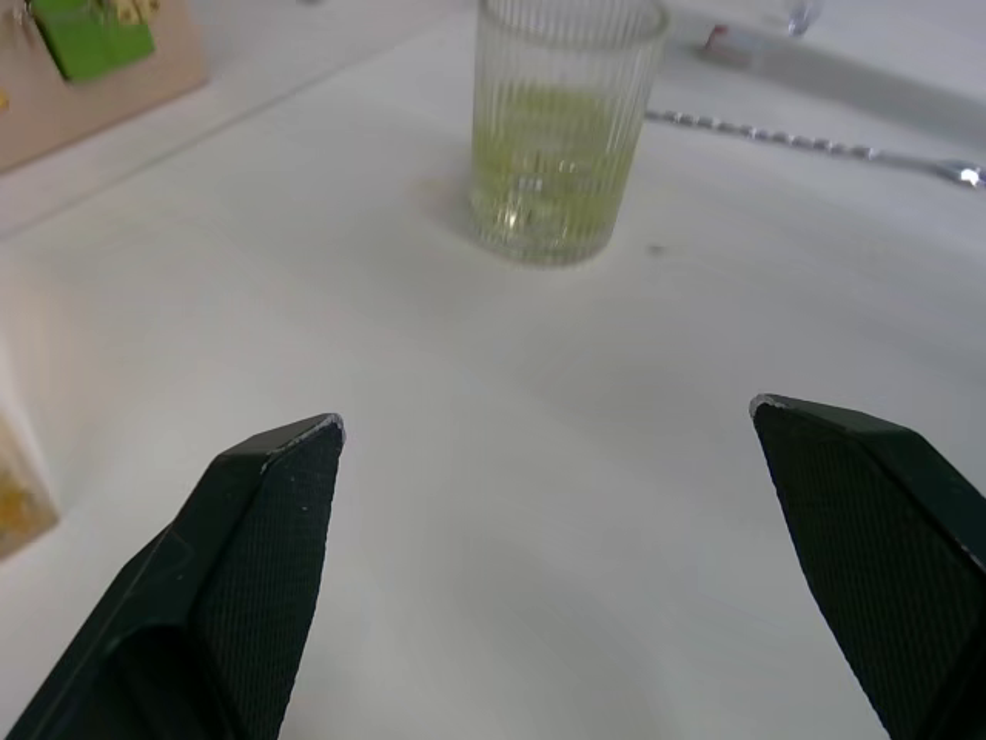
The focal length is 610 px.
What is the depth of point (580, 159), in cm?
24.1
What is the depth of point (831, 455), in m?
0.079
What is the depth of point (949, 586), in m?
0.060
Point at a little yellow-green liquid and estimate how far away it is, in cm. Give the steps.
Location: (549, 161)
Opposite edges: (551, 262), (555, 87)
Size in pixels = sqrt((555 - 551)**2 + (262 - 87)**2) = 175 px
Physical size ~ 7.3 cm
Depth = focal length * physical size / size in pixels = 610 * 7.3 / 175 = 25.4 cm
